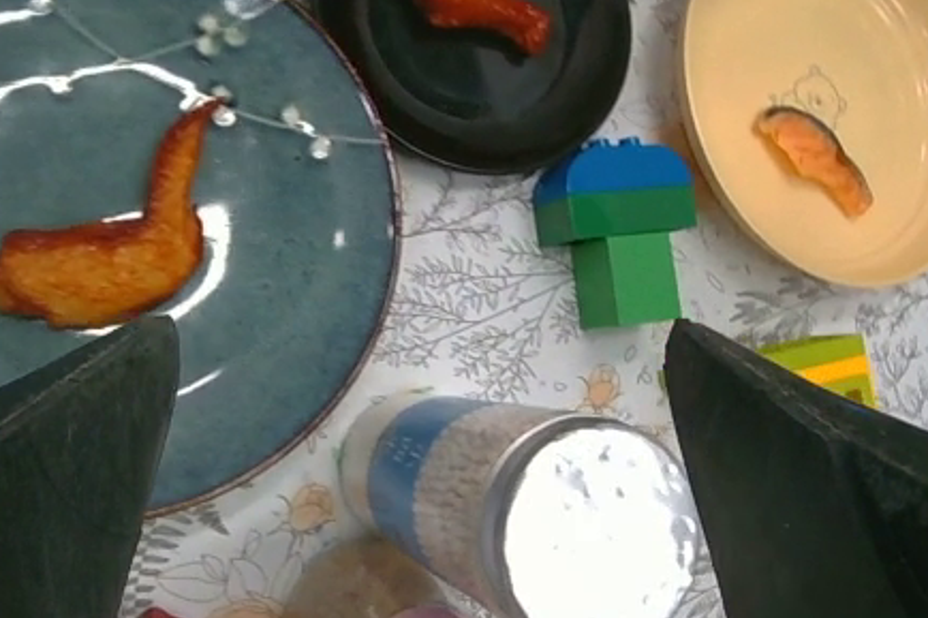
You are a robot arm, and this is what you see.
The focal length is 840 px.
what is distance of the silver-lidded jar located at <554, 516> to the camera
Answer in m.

0.202 m

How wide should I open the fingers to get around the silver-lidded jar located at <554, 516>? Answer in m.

0.053 m

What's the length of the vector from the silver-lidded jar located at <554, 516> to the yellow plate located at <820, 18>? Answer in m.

0.359 m

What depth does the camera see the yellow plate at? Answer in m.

0.449 m

